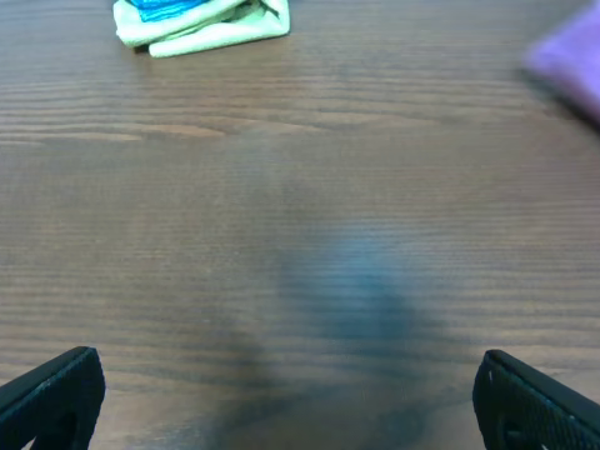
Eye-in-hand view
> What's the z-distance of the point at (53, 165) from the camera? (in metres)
About 0.283 m
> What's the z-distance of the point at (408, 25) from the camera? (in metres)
About 0.393 m
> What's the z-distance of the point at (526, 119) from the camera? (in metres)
About 0.313 m
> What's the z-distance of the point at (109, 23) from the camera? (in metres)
About 0.399 m
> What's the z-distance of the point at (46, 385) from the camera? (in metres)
About 0.074 m
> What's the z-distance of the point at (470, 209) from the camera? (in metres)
About 0.262 m
